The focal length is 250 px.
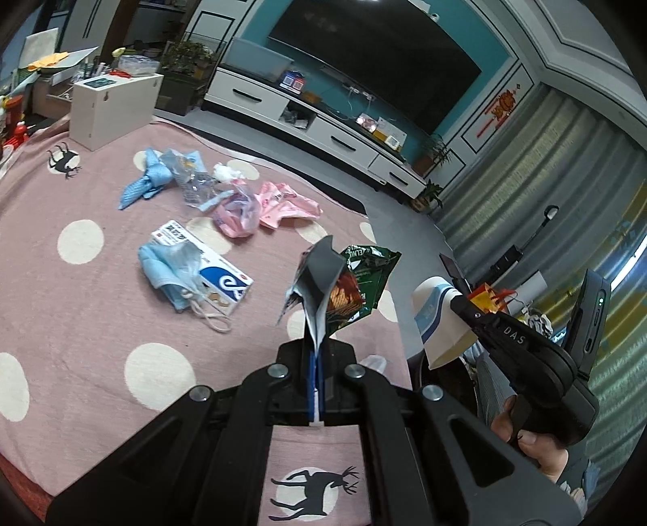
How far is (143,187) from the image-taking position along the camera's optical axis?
28.2cm

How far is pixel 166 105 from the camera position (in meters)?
1.250

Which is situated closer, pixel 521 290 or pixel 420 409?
pixel 420 409

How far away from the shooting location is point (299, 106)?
1.609 m

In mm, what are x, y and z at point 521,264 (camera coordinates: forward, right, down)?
(1550, 1747, 37)

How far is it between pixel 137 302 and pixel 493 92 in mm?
2973

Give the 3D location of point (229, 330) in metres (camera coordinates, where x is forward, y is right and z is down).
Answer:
(0.257, -0.094, 0.078)

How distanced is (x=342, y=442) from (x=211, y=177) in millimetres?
404

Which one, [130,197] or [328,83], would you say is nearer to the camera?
[130,197]

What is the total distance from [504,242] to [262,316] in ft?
7.788

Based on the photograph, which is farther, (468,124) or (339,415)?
(468,124)

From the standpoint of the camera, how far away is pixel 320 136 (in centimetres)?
177.2

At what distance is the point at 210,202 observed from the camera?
1.068 ft

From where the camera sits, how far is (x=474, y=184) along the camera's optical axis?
221.4cm

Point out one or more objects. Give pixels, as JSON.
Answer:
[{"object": "pink polka-dot rug", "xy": [80, 291]}, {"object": "white box", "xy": [113, 107]}]

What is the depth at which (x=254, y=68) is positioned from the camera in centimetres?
139.9

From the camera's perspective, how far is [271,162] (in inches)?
21.90

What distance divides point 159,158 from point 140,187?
0.233 ft
